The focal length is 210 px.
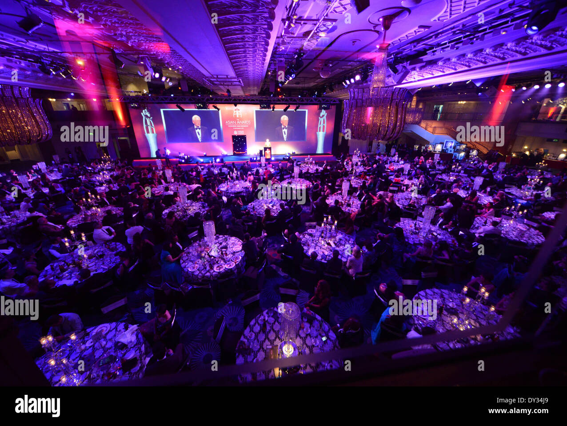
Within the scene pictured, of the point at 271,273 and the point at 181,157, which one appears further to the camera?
the point at 181,157

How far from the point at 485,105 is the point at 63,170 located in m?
29.9

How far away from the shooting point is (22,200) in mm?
7939

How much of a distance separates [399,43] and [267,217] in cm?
610

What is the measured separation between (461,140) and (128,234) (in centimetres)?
2566

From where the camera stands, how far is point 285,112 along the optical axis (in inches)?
663

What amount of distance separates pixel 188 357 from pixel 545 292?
19.4ft

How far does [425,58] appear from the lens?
630 cm

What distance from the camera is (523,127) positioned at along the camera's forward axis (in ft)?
54.7

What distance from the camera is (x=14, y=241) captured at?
627 cm

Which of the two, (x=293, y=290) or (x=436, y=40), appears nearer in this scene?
(x=293, y=290)

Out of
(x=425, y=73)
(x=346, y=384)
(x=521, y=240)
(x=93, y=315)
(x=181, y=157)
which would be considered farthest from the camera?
(x=181, y=157)

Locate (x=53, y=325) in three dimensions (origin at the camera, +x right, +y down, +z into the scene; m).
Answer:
(-3.30, 1.60, 3.03)

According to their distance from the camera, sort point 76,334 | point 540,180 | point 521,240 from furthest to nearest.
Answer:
point 540,180
point 521,240
point 76,334

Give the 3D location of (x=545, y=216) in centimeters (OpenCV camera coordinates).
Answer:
(837, 11, 690)

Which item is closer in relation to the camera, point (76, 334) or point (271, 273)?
point (76, 334)

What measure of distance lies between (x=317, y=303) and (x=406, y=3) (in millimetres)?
4752

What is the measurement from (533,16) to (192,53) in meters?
5.74

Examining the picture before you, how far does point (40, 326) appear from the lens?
4.31m

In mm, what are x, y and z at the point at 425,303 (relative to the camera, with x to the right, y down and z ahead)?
(2390, 1523, 3613)

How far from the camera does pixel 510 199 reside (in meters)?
8.83

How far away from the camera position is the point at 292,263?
5.38 m

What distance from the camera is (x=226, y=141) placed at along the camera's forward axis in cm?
1710
